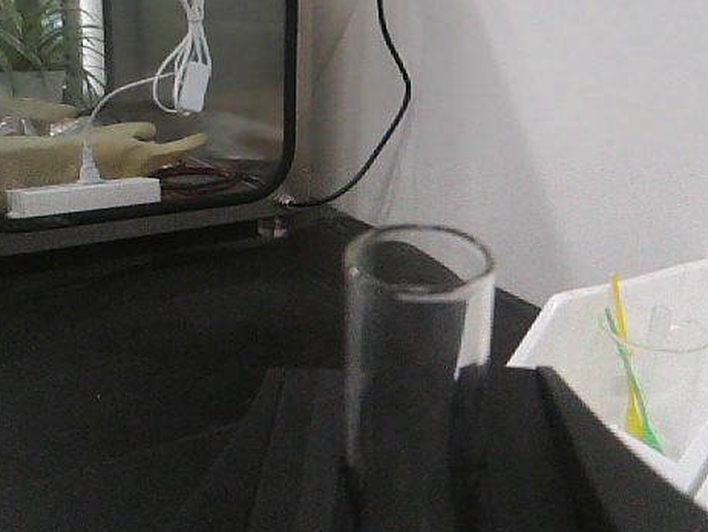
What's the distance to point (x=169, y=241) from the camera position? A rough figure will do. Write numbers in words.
Ninety-five centimetres.

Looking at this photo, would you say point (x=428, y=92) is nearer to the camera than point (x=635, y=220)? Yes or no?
No.

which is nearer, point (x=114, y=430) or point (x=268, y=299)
Point (x=114, y=430).

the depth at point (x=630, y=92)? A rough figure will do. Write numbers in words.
Seventy centimetres.

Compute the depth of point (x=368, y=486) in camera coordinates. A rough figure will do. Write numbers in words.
Ten centimetres.

